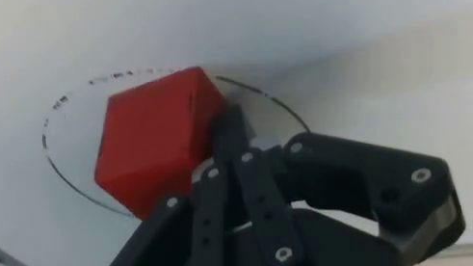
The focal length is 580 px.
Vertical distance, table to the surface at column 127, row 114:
21 mm.
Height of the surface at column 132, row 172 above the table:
58 mm.
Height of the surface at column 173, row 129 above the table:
40 mm.
